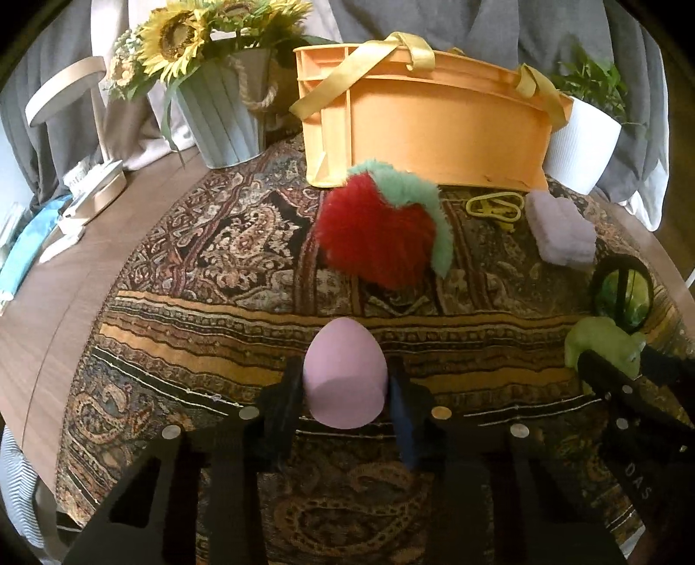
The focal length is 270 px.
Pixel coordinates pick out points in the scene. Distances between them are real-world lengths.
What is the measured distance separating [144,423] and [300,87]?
0.267 metres

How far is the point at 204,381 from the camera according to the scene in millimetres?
131

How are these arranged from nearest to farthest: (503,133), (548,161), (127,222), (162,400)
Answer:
1. (162,400)
2. (503,133)
3. (127,222)
4. (548,161)

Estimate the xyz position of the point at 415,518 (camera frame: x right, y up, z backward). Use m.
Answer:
(0.032, -0.100, -0.085)

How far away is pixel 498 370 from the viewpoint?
129 millimetres

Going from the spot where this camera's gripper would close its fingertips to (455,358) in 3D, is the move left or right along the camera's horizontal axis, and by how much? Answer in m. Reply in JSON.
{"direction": "right", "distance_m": 0.062}

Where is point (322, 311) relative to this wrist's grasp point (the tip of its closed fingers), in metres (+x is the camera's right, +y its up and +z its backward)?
(-0.013, 0.025, -0.029)

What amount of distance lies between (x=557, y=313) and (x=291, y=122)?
0.506 m

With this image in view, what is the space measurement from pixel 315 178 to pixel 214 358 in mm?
183

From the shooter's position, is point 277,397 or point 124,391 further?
point 124,391

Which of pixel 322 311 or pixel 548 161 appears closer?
pixel 322 311

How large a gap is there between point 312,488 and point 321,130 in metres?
0.265

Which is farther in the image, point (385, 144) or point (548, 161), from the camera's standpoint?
point (548, 161)

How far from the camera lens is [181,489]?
0.154 ft

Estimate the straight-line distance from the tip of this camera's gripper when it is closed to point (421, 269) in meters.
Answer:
0.072

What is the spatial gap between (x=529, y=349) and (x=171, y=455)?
18.4 cm

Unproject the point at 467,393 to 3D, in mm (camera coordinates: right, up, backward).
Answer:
(64, -52, -123)

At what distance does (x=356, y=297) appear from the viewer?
166 millimetres

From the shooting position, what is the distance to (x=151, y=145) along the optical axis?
42.7cm

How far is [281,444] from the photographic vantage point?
0.069m

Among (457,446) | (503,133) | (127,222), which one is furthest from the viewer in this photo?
(127,222)

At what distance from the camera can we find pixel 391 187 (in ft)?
0.420

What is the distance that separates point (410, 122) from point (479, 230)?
0.115 metres

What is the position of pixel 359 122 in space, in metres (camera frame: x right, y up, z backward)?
(0.012, 0.151, -0.198)

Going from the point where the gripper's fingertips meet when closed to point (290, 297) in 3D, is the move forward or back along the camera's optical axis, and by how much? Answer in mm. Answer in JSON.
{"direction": "forward", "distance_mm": 37}

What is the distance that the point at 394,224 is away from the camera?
0.130m

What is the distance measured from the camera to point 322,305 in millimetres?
163
